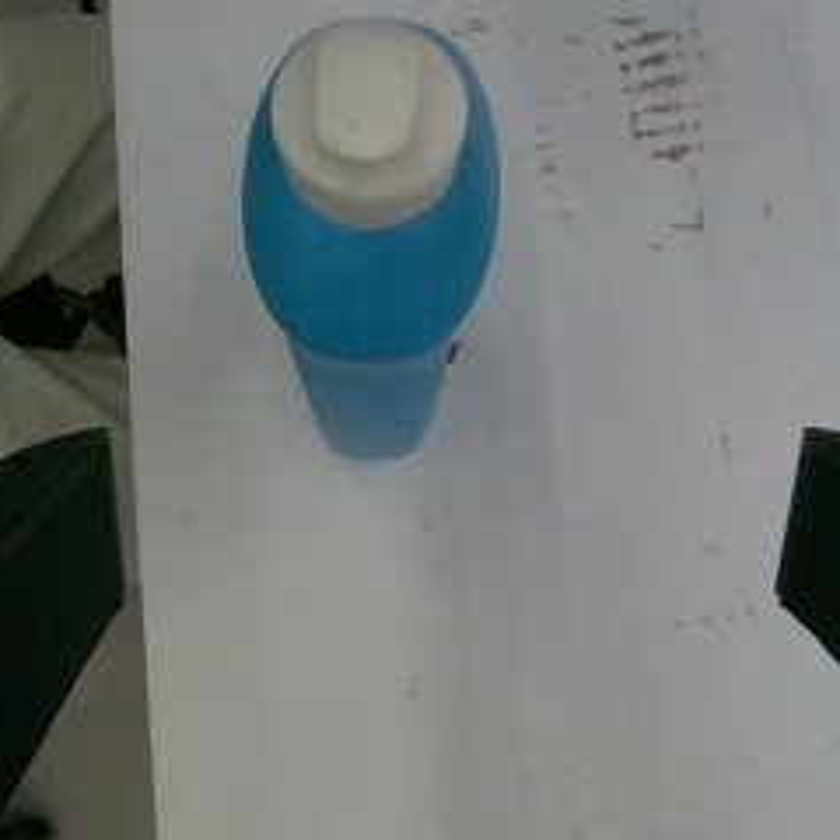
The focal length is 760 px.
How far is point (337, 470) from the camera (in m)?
0.304
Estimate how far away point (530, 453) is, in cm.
30.5
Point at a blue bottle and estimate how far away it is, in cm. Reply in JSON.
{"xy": [372, 159], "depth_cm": 11.6}
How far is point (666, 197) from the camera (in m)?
0.324
